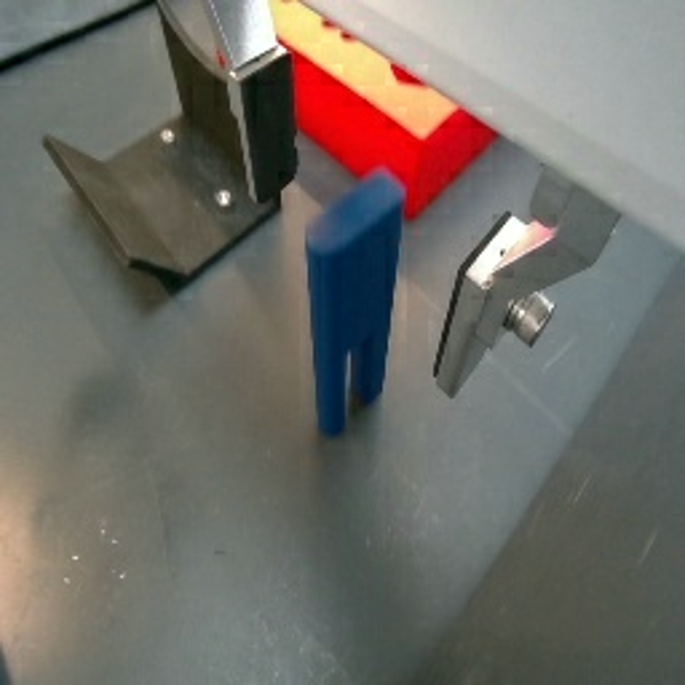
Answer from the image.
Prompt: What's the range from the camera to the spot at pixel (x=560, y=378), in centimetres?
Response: Approximately 23.1 cm

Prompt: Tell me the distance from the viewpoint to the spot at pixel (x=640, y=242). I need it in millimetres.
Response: Approximately 277 mm

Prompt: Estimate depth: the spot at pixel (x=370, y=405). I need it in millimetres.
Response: Approximately 226 mm

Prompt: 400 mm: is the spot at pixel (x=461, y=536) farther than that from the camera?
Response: Nope

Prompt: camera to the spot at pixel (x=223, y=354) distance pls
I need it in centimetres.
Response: Approximately 24.1 cm

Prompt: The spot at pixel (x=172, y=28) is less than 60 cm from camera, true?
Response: Yep

